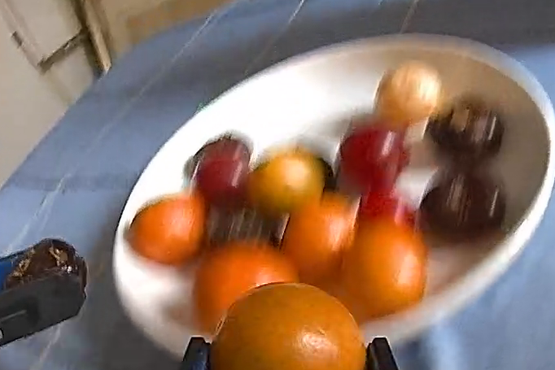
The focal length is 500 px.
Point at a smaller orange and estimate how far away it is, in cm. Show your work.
Position in the image: (167, 231)
Edges: (166, 196), (166, 263)
Size in pixels = 263 - 196 = 67 px
Physical size ≈ 3.8 cm
Depth = focal length × physical size / size in pixels = 500 × 3.8 / 67 = 28.4 cm
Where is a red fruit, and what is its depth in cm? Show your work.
Position in the image: (370, 161)
Edges: (338, 158), (408, 158)
Size in pixels = 408 - 338 = 70 px
Physical size ≈ 3.7 cm
Depth = focal length × physical size / size in pixels = 500 × 3.7 / 70 = 26.4 cm
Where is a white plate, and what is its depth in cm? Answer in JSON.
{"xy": [308, 98], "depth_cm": 36.3}
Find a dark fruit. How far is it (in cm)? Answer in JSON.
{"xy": [461, 205], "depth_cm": 21.9}
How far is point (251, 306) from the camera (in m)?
0.117
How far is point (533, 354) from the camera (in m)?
0.184
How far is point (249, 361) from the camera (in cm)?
10.9
